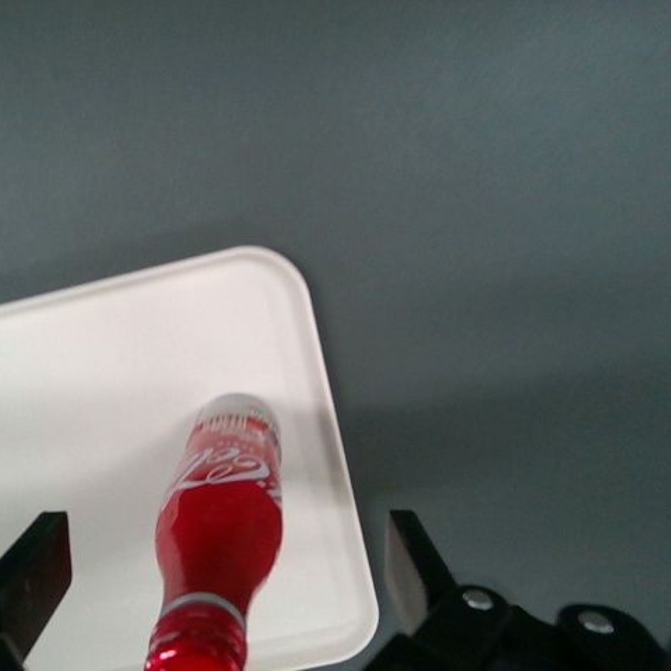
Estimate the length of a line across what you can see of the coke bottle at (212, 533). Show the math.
Real size ≈ 4.2 cm
Endpoints: (157, 529), (280, 539)
Size in the image = √((280 - 157)² + (539 - 529)²) = 123 px
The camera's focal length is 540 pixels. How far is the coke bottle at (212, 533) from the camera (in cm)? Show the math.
Depth = focal length × real size / size in the image = 540 × 4.2 / 123 = 18.4 cm
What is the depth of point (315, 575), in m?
0.337
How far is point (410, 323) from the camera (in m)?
0.313
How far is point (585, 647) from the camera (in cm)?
8.2
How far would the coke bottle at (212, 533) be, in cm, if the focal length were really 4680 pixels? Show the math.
Depth = focal length × real size / size in the image = 4680 × 4.2 / 123 = 159.8 cm
